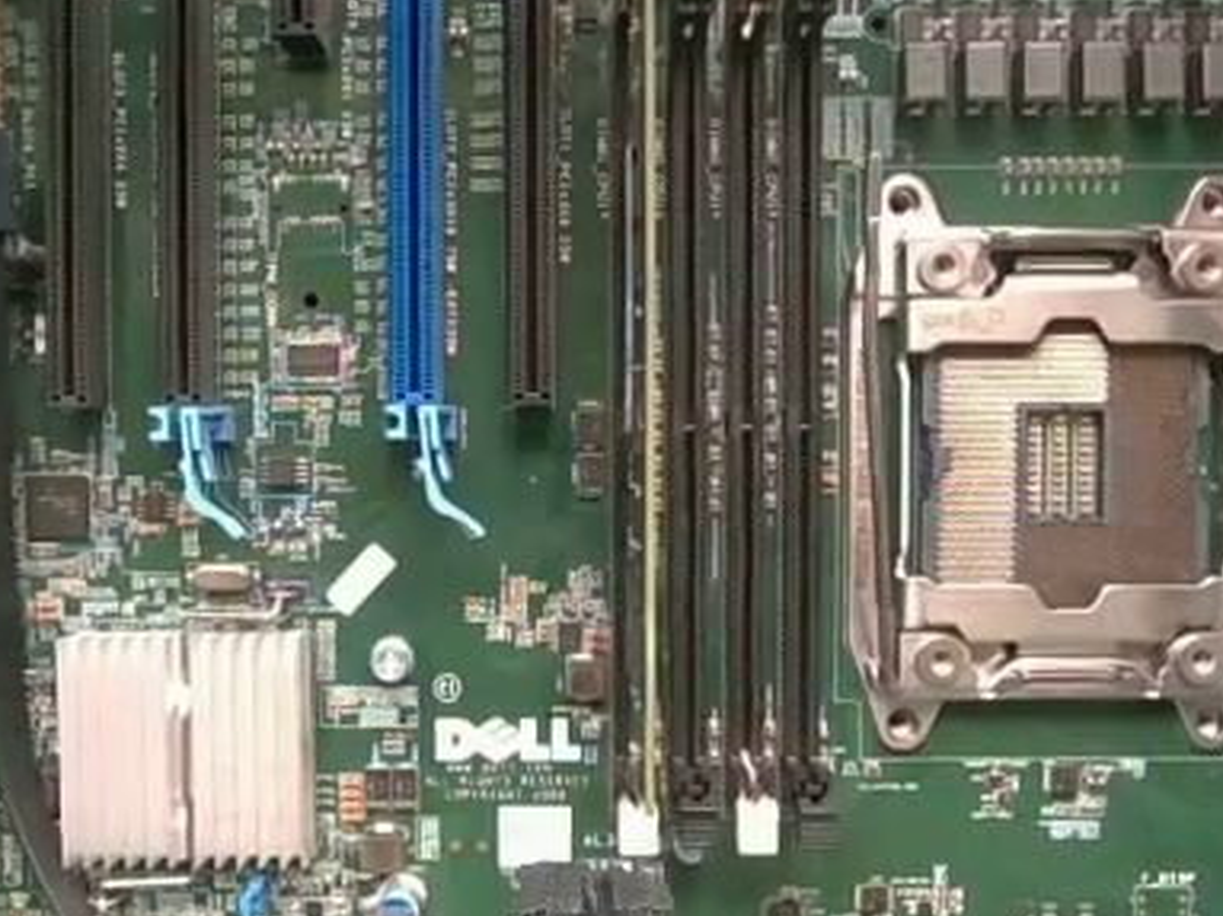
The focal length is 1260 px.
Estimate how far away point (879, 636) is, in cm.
22.5
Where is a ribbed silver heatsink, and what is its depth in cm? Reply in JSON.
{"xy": [183, 745], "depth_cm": 22.3}
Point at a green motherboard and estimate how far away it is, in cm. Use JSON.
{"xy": [458, 604], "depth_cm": 23.0}
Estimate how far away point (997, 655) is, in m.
0.226
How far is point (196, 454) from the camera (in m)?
0.217
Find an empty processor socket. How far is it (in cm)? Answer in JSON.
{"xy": [1052, 461], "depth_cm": 22.4}
